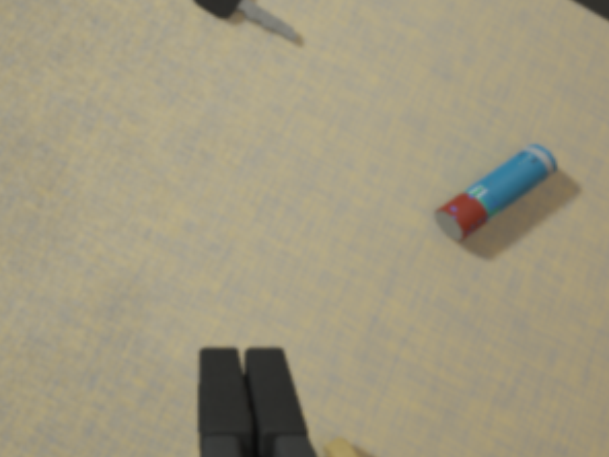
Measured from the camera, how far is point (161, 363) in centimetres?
23.5

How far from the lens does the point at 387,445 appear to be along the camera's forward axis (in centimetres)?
25.9

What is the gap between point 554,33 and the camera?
0.301 metres

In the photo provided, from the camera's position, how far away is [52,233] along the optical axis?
226mm

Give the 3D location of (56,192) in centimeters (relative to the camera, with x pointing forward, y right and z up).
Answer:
(22.8, -8.8, 1.2)

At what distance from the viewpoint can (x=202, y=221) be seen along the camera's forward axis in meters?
0.244

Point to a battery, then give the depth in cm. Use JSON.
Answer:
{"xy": [496, 192], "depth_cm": 26.7}

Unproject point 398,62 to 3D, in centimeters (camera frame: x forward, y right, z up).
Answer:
(27.6, 3.7, 6.8)

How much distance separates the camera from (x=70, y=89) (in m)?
0.232

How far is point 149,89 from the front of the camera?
241 millimetres

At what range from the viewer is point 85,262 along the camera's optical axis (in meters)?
0.229
